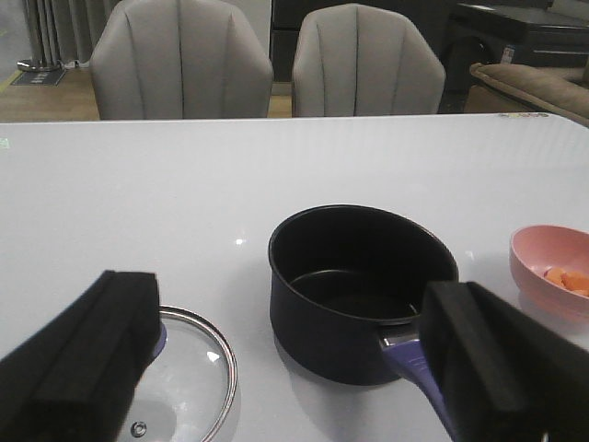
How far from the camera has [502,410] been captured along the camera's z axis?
0.07 meters

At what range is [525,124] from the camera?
3.400ft

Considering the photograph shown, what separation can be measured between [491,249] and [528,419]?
1.836 ft

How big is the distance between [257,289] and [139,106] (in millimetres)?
962

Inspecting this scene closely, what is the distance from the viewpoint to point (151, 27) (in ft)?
4.12

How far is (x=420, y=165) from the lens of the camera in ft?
2.64

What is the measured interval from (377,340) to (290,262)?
0.15 m

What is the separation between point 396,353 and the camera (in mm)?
327

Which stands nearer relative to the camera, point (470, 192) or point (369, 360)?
point (369, 360)

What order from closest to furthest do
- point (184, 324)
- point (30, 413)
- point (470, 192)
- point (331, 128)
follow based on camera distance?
1. point (30, 413)
2. point (184, 324)
3. point (470, 192)
4. point (331, 128)

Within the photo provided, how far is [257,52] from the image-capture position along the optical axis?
127.2 centimetres

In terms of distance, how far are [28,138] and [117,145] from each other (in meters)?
0.15

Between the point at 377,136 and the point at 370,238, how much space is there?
461 millimetres

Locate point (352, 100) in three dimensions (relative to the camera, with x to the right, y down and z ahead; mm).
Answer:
(181, -318, 1441)

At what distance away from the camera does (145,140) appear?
0.81 meters

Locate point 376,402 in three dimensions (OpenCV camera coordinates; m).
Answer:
(0.068, 0.170, 0.381)

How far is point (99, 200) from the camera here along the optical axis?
0.62 m

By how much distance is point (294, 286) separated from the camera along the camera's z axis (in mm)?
491

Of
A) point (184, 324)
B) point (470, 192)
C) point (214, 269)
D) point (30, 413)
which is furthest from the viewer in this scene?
point (470, 192)

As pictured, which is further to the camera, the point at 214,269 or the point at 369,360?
the point at 214,269

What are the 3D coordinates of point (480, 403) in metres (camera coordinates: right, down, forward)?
(0.031, 0.034, 0.077)

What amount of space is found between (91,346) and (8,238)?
1.800 ft

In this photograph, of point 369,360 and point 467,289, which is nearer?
point 467,289
